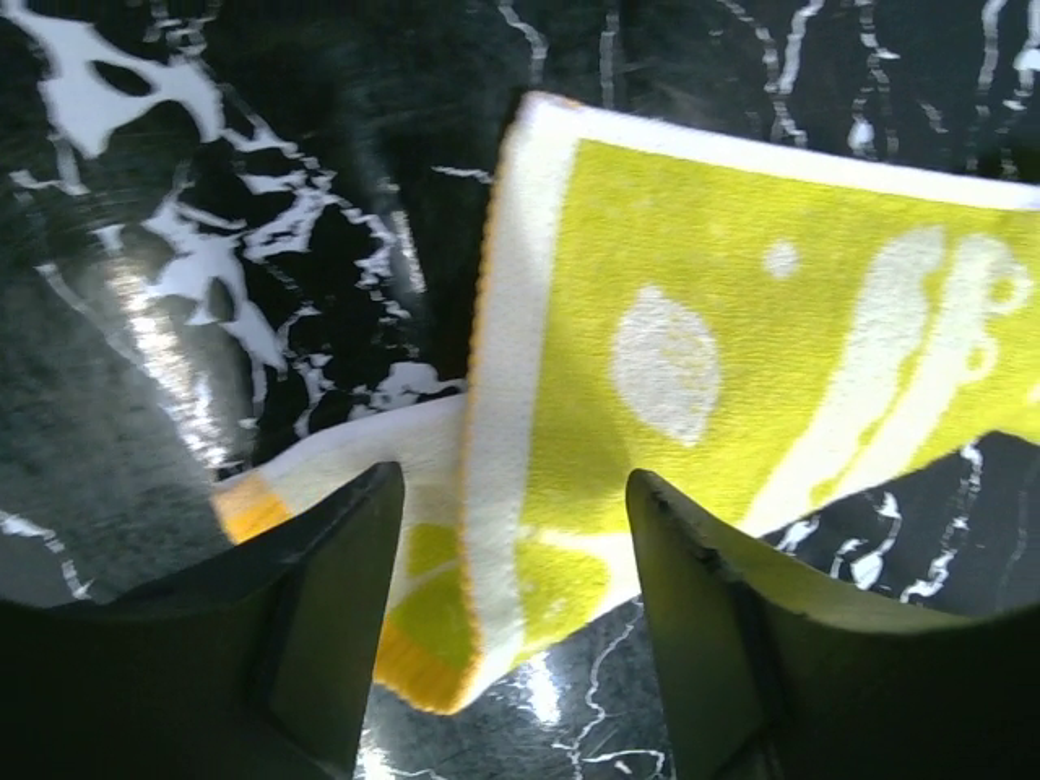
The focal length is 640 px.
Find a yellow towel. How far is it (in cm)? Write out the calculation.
Location: (771, 325)
Endpoints: (228, 526), (974, 180)
Size in the image = sqrt((974 - 228)^2 + (526 - 180)^2) = 822 px
Real size: about 21.2 cm
Distance = focal length * real size / size in the image = 640 * 21.2 / 822 = 16.5 cm
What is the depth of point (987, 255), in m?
0.170
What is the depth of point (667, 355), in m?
0.155
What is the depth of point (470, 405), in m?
0.148
